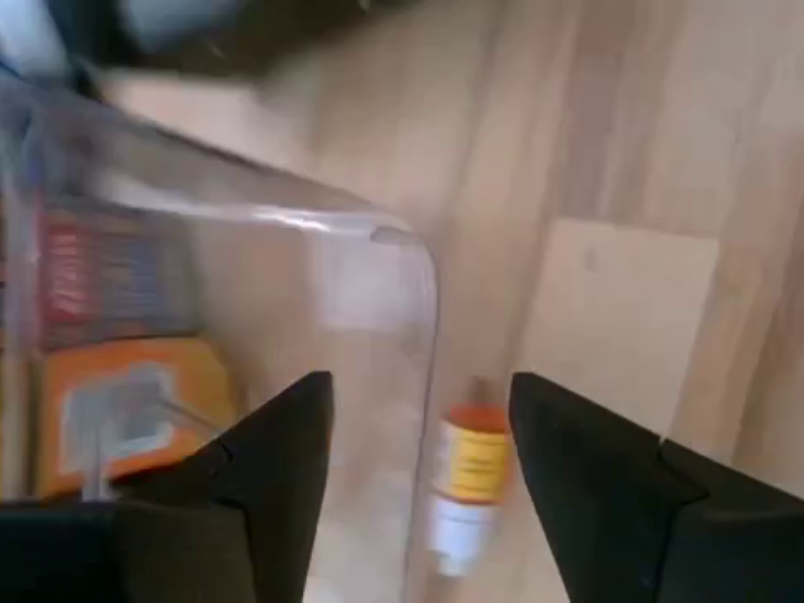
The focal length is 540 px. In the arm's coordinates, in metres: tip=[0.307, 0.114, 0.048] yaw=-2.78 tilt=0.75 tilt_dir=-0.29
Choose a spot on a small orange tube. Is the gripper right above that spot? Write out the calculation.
Small orange tube: at (469, 478)
Spot straight below the gripper: (526, 384)
Offset right in the picture ≈ -0.012 m
Offset up in the picture ≈ -0.025 m
Picture right, in the arm's axes = (cos(yaw), sin(yaw)) = (cos(-2.78), sin(-2.78)) = (-0.935, -0.354)
Picture up, in the arm's axes = (-sin(yaw), cos(yaw)) = (0.354, -0.935)
Move = offset right × picture right + offset up × picture up = -0.012 × (-0.935, -0.354) + (-0.025) × (0.354, -0.935) = (0.002, 0.028) m
Goal = tip + move = (0.307, 0.114) + (0.002, 0.028) = (0.309, 0.142) m
Length of the move = √(0.002² + 0.028²) = 0.028 m
Lined up (within 0.02 m)? 0.028 ≥ 0.02, so no
